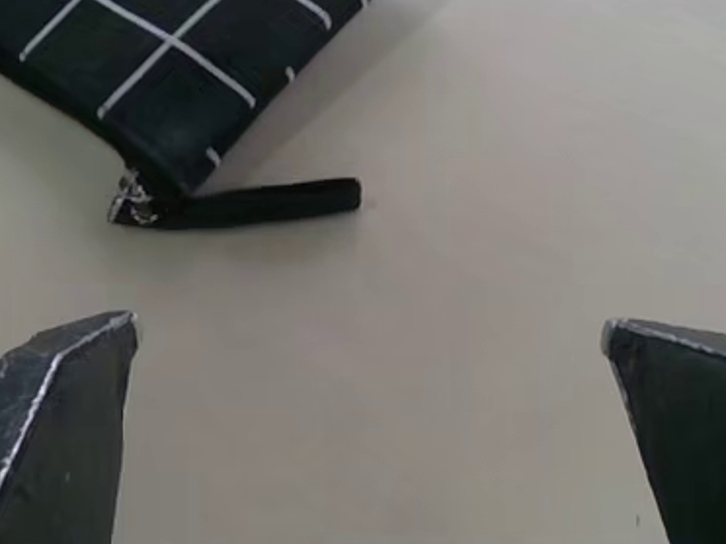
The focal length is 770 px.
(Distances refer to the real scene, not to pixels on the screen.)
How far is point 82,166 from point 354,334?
0.09 m

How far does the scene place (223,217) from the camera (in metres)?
0.20

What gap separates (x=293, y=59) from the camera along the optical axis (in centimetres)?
21.8

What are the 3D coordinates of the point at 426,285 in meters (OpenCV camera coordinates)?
(0.016, 0.003, 0.195)

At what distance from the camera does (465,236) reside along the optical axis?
202 millimetres

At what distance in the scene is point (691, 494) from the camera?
84 mm

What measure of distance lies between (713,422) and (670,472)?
0.45 inches

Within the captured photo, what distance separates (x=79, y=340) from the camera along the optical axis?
0.261ft

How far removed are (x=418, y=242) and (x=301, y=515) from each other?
7.7cm

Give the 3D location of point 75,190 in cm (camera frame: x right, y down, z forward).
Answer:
(-8.0, -2.3, 21.0)

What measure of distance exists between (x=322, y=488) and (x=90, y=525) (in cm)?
9.1

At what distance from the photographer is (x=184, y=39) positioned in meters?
0.22

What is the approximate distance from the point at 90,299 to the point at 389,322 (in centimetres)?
7.5

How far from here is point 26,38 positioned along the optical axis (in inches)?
8.85

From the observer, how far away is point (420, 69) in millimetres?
230

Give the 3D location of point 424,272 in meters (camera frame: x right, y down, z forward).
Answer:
(0.015, 0.000, 0.197)

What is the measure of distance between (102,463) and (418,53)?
18.0cm

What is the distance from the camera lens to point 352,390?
177 mm
